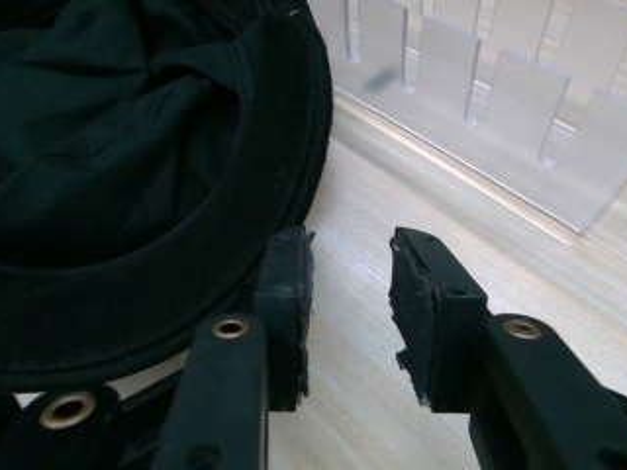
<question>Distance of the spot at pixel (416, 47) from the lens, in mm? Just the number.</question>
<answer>202</answer>
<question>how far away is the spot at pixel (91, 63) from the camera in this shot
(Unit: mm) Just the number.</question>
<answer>226</answer>
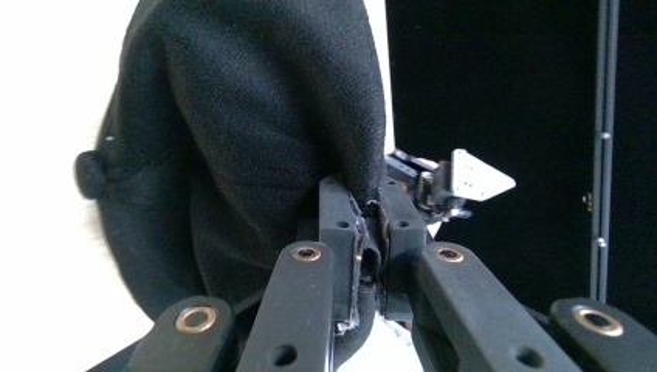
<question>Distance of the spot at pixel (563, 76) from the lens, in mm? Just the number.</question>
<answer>1011</answer>
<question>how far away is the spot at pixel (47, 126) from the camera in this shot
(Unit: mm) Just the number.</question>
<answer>202</answer>
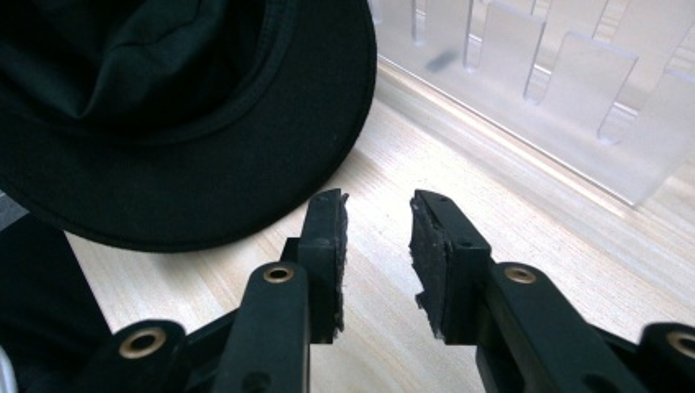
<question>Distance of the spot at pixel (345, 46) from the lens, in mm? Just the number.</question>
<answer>178</answer>
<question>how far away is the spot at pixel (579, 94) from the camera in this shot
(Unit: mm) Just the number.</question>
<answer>160</answer>
